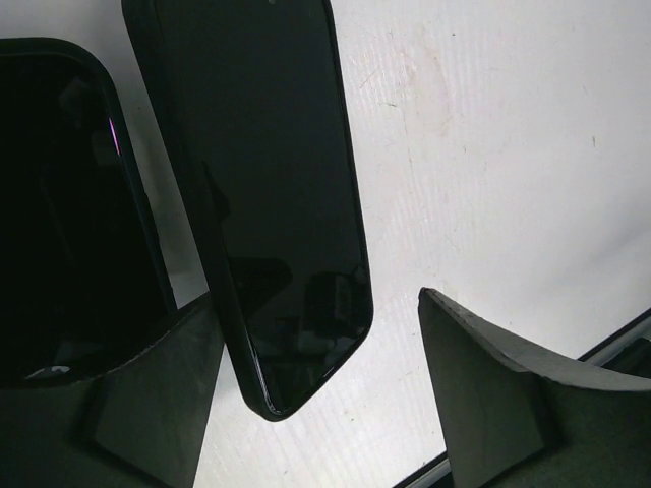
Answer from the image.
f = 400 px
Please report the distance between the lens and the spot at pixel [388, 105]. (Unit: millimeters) About 169 millimeters
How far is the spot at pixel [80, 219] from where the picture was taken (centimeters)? About 12.3 centimeters
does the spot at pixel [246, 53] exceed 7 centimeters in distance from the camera Yes
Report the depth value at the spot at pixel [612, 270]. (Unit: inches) About 11.2 inches
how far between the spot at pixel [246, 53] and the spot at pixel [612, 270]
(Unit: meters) About 0.296 meters
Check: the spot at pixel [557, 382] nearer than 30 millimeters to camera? No
